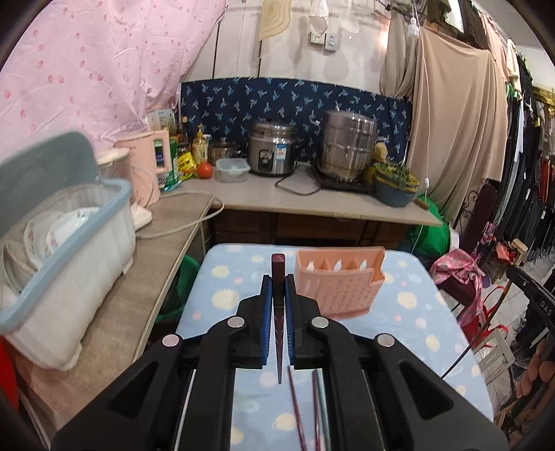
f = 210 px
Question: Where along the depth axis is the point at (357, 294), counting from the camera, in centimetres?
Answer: About 38.5 centimetres

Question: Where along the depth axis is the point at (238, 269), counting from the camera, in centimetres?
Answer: About 53.6 centimetres

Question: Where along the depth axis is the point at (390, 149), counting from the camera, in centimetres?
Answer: About 112.8 centimetres

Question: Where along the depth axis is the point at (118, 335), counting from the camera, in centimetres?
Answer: About 25.3 centimetres

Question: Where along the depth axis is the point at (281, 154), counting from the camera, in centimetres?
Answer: About 97.4 centimetres

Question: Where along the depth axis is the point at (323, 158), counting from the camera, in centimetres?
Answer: About 97.3 centimetres

